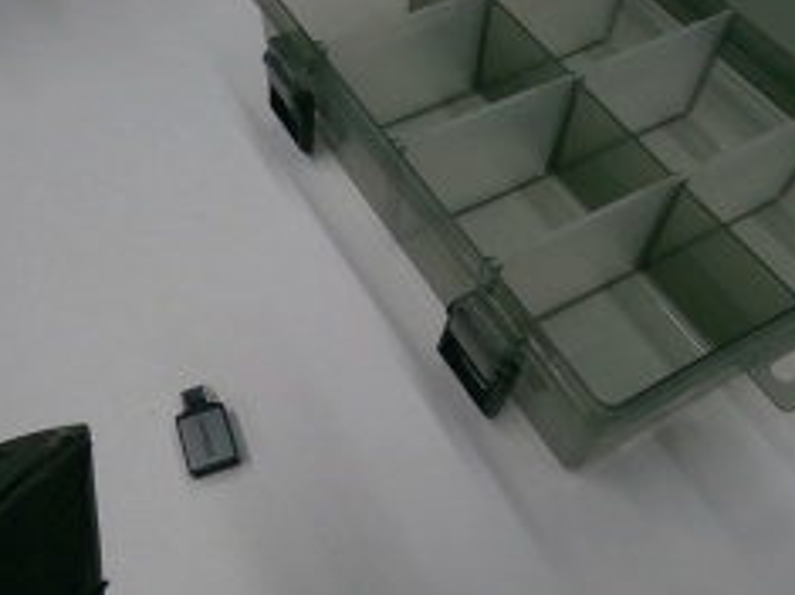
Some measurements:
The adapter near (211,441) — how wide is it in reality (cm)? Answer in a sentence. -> To fit around the adapter near (211,441), the fingers should spread 1.7 cm.
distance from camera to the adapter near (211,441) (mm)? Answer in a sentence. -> The distance between the lens and the adapter near (211,441) is 205 mm.
